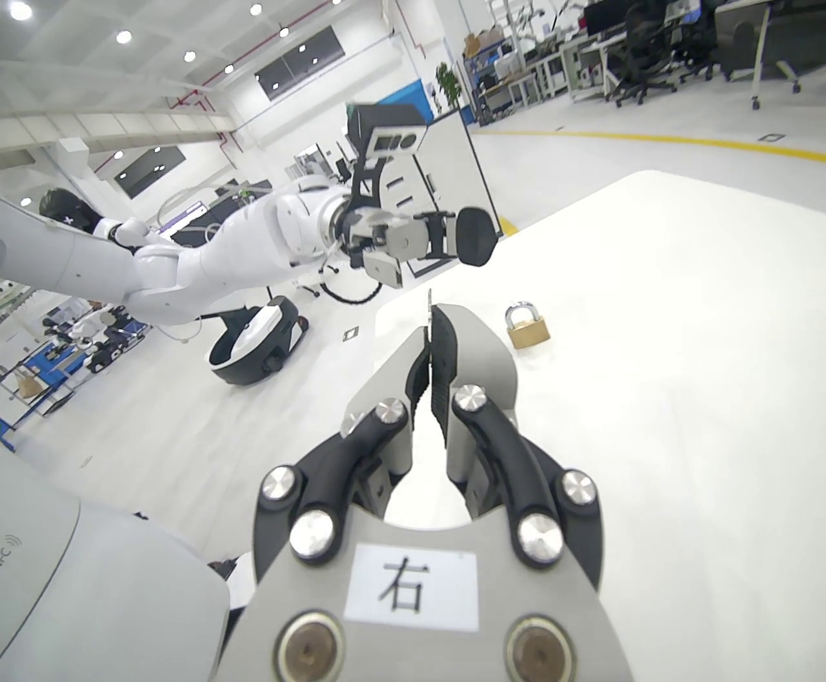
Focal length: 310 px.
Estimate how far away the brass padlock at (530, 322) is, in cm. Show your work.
True size ≈ 4.2 cm
Endpoints: (508, 331), (543, 317)
Size in pixels = √((543 - 508)² + (331 - 317)²) = 38 px
Distance = focal length × true size / size in pixels = 310 × 4.2 / 38 = 34.3 cm
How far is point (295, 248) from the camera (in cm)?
40.0
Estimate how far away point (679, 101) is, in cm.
285.8
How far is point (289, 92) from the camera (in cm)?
573.1
